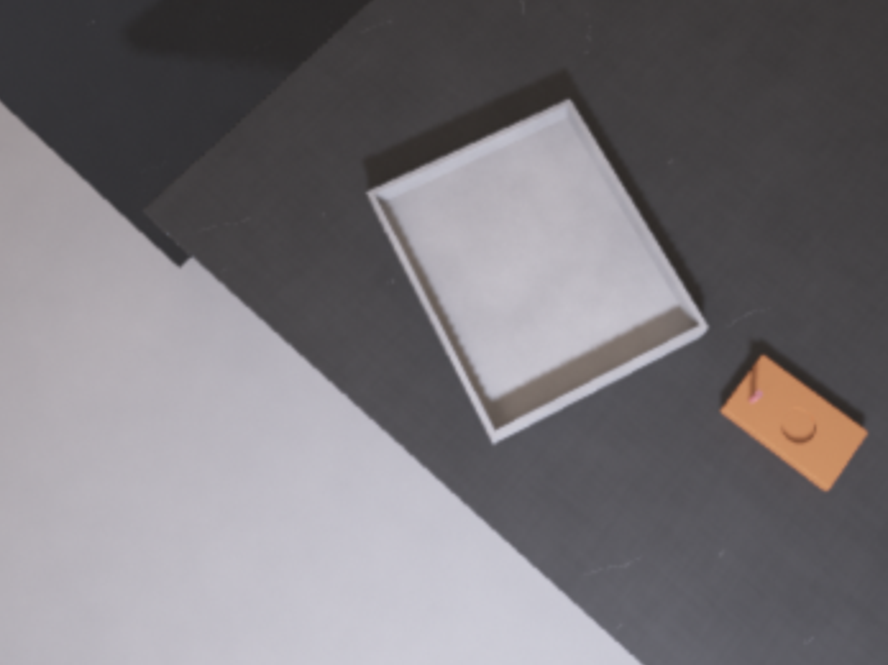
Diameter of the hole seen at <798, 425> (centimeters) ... 2.4 centimetres
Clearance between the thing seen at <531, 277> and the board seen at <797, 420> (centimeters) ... 4.0 centimetres
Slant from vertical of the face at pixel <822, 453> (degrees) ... 89 deg
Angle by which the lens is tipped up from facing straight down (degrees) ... 16 deg
